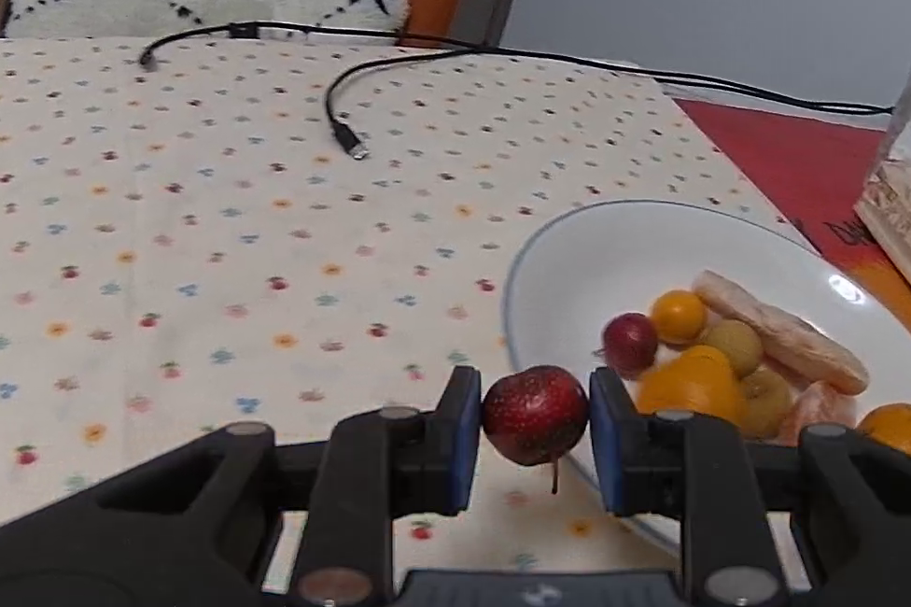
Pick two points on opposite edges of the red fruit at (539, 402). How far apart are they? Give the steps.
Real size ≈ 2.2 cm
Endpoints: (512, 461), (557, 367)
Size in the image = √((557 − 512)² + (461 − 367)²) = 104 px
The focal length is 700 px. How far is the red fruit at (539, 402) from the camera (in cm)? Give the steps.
Depth = focal length × real size ÷ size in the image = 700 × 2.2 ÷ 104 = 14.8 cm
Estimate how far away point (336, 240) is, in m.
0.30
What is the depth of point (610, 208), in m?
0.31
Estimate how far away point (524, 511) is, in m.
0.21
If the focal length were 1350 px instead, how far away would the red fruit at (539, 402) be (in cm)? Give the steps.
Depth = focal length × real size ÷ size in the image = 1350 × 2.2 ÷ 104 = 28.6 cm
